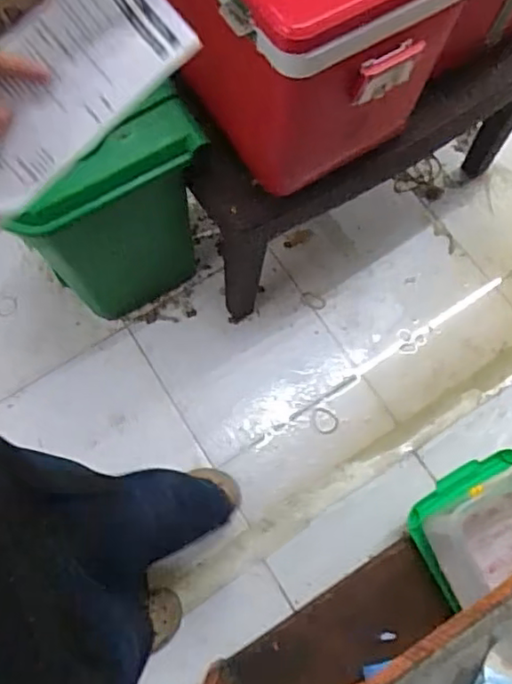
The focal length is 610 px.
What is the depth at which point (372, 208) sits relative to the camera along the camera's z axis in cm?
160.6

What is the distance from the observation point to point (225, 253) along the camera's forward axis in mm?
1566

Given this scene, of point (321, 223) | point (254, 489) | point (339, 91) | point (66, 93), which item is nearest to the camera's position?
point (66, 93)

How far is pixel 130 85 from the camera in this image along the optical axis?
0.40 m

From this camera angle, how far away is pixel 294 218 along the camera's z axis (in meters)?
1.20

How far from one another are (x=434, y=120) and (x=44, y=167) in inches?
38.93

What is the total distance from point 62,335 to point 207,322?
1.226ft

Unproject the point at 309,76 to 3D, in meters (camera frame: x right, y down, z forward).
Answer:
(0.070, -0.343, 0.783)

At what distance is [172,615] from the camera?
1.26m

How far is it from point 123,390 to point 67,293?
0.29 m

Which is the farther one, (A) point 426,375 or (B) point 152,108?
(A) point 426,375

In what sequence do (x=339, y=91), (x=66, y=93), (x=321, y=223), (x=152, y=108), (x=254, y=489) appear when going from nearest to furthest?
(x=66, y=93) < (x=339, y=91) < (x=152, y=108) < (x=254, y=489) < (x=321, y=223)

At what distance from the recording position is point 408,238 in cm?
158.8

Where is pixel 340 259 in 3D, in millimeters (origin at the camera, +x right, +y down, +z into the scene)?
(218, -212, 1575)

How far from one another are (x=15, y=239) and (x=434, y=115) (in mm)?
1028

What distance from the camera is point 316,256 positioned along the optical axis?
1.58 metres

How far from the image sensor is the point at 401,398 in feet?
4.79

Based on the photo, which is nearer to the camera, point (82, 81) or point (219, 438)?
point (82, 81)

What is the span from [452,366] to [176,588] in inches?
31.63

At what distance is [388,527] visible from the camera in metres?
1.35

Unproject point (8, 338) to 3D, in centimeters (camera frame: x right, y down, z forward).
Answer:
(-63.7, -0.9, 156.5)

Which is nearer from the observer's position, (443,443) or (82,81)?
(82,81)

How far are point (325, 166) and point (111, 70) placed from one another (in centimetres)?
67.7
